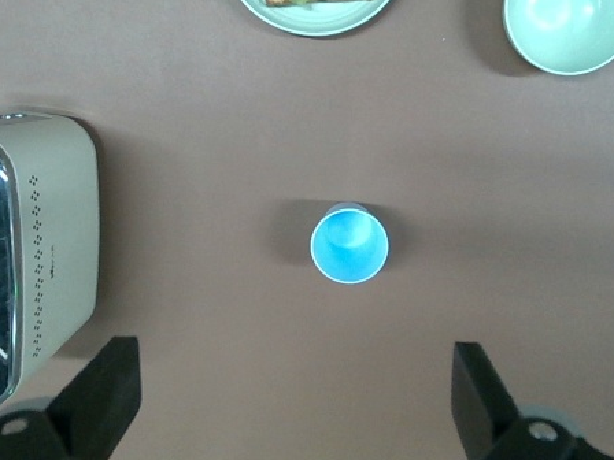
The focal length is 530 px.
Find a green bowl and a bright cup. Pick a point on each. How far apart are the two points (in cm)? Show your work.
Green bowl: at (570, 7), depth ≈ 56.4 cm
Bright cup: at (348, 240), depth ≈ 59.4 cm
Offset in the image plane ≈ 34.5 cm
Depth offset = 59.4 - 56.4 = 3.0 cm
Distance = √(offset in the image plane² + depth offset²) = √(34.5² + 3.0²) = 34.6 cm
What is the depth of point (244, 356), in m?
0.635
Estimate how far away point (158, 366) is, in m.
0.637
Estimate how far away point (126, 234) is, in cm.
61.1
